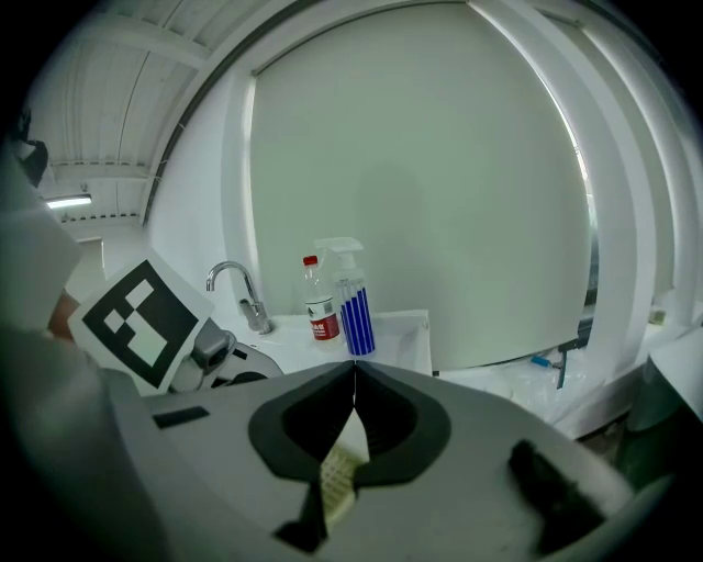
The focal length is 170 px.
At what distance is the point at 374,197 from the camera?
1.809ft

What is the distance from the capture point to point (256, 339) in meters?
0.490

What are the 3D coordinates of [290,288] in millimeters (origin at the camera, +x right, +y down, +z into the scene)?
(-299, 55, 743)

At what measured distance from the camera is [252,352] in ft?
0.445

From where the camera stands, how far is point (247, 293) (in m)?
0.724

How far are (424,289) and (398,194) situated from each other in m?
0.338

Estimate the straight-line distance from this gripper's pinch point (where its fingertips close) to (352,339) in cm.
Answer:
21.9

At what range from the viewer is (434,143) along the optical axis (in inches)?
17.39

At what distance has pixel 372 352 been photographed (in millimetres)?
322

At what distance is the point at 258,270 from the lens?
797 mm

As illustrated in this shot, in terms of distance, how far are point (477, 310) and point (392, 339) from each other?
0.372m

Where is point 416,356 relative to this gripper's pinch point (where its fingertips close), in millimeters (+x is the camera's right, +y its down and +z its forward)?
(119, 91, 166)

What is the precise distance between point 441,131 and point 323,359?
0.779 metres

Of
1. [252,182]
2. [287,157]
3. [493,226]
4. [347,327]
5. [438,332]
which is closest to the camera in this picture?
[347,327]

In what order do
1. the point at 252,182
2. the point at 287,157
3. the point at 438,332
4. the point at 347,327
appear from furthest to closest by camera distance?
the point at 252,182
the point at 287,157
the point at 438,332
the point at 347,327

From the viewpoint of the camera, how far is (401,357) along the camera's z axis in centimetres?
29.3

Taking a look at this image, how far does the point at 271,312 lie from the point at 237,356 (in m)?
0.781

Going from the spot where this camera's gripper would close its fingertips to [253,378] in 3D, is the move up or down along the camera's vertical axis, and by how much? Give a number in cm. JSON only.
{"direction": "down", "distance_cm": 3.8}

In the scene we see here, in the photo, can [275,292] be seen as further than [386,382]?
Yes

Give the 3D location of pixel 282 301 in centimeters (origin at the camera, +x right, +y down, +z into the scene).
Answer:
(-35.4, 12.3, 77.5)

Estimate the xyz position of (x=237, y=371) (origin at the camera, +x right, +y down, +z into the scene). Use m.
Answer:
(-0.099, 0.081, 0.113)

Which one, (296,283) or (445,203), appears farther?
(296,283)

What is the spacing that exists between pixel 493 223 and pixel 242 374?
26.72 inches

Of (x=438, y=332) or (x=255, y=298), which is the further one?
(x=438, y=332)

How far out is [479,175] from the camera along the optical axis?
412 mm

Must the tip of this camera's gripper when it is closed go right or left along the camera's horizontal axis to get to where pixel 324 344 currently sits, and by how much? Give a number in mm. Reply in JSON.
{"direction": "left", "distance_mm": 64}

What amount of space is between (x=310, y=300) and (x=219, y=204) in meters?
0.726
